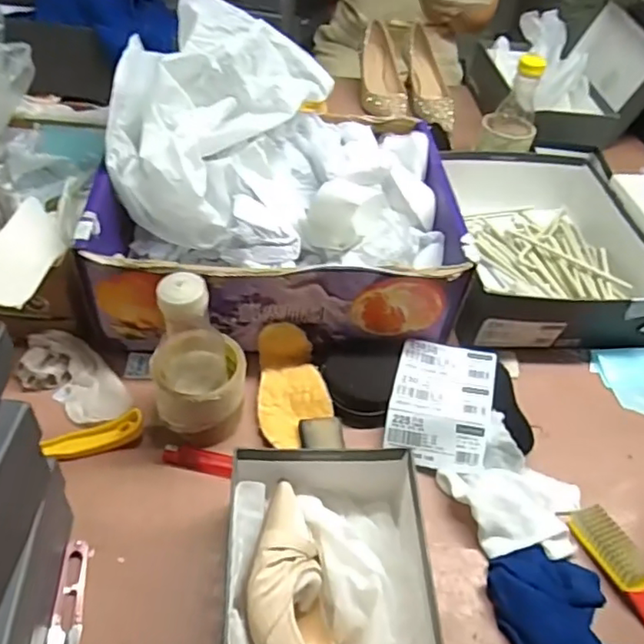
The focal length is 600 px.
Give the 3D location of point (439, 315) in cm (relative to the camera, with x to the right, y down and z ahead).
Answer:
(13.0, -0.7, 66.5)

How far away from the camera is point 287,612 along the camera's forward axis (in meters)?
0.43

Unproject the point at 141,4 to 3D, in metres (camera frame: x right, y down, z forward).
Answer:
(-0.257, -0.453, 0.859)

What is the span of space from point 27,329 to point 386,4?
3.439ft

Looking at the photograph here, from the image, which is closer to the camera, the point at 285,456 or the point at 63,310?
the point at 285,456

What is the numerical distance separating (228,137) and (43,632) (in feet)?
1.65

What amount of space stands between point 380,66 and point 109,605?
1.00 meters

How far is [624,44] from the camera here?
1.10 meters

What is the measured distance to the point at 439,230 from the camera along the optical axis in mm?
705

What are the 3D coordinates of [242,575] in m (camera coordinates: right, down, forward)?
(-0.060, 0.193, 0.457)

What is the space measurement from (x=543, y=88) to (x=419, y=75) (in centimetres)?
24.4

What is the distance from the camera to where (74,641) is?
476 millimetres

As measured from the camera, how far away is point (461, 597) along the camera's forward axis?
1.735ft

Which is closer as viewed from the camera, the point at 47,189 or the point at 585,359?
the point at 585,359

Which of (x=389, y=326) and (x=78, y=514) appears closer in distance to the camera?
(x=78, y=514)

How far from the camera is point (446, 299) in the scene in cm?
64.8

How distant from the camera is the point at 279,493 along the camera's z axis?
521 mm

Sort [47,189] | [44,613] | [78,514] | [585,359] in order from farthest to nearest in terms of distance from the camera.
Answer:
[47,189] → [585,359] → [78,514] → [44,613]

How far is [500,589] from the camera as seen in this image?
518mm

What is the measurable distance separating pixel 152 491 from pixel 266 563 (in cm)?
17.3

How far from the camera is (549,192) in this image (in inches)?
36.31

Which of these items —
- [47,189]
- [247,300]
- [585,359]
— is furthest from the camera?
[47,189]

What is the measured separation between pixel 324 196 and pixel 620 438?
413mm
